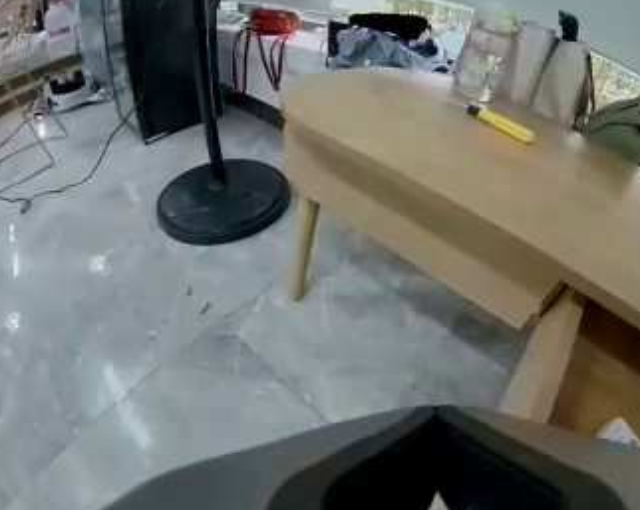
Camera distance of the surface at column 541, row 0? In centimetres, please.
50.8
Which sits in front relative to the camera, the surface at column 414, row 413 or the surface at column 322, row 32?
surface at column 414, row 413
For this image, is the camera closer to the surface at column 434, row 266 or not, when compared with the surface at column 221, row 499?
No
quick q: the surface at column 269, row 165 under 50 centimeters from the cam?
No
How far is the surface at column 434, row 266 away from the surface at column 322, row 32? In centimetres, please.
129.9
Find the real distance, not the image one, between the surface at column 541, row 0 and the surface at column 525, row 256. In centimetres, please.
84.9
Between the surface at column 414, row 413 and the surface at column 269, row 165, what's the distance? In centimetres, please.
106.8
